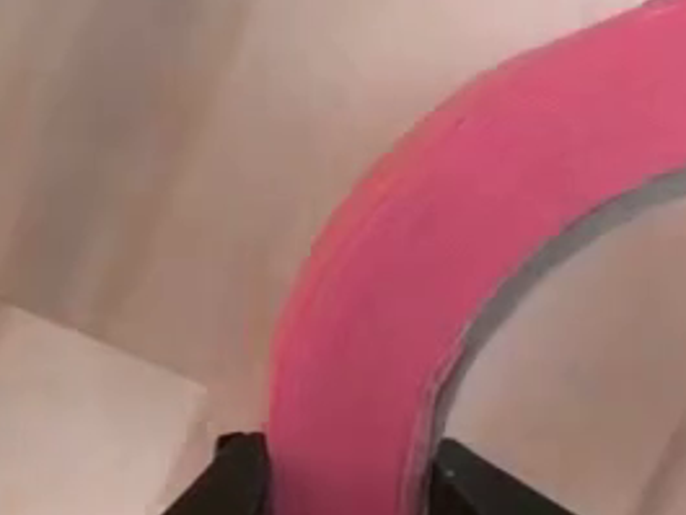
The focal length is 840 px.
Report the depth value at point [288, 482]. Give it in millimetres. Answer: It's about 96 mm away.
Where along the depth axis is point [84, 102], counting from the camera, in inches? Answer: Roughly 5.9 in.
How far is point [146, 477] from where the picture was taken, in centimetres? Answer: Its depth is about 15.9 cm.
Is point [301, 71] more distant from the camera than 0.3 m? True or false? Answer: false
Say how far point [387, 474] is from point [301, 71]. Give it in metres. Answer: I get 0.084 m.
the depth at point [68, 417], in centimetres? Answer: Close to 15.6 cm.
